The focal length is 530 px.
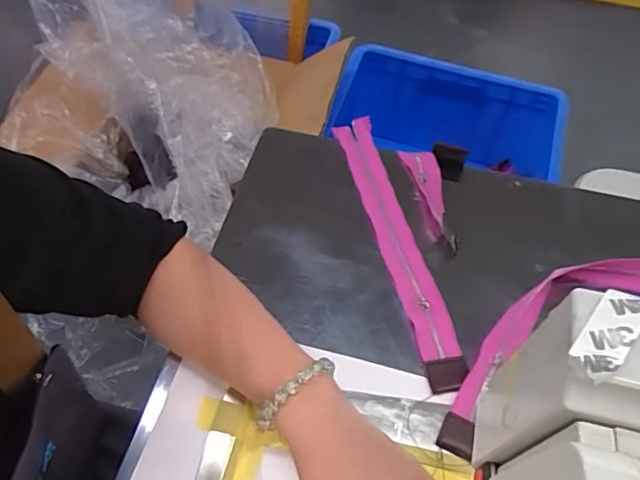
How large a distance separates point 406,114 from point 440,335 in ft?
2.066

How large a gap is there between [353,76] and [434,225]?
510 millimetres

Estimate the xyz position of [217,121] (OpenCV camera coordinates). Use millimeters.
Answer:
(-146, -170, 764)

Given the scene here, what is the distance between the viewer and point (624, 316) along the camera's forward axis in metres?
0.183

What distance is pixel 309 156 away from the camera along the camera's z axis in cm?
56.0

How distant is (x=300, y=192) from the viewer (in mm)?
538

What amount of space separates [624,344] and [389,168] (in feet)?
1.298

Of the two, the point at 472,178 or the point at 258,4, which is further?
the point at 258,4

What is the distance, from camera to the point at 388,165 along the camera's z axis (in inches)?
21.98

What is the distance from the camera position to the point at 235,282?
42.9cm

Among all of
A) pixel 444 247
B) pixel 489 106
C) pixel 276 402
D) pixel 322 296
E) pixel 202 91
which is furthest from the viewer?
pixel 489 106

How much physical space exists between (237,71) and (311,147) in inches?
13.83

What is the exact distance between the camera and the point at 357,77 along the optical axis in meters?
0.979

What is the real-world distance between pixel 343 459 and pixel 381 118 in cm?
77.8

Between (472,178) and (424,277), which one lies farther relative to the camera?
(472,178)

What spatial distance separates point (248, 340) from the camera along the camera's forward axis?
384mm

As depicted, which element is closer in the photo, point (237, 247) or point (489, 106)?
point (237, 247)

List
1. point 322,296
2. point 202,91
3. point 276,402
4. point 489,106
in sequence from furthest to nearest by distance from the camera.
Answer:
1. point 489,106
2. point 202,91
3. point 322,296
4. point 276,402

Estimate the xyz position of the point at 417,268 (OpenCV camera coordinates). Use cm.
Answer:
(8.7, 2.6, 47.8)

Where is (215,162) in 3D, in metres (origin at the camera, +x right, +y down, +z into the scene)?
(-0.140, -0.103, 0.717)

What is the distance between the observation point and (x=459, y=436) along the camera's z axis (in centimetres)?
40.0

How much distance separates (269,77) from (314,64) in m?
0.074

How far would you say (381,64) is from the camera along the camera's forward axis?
0.948 m
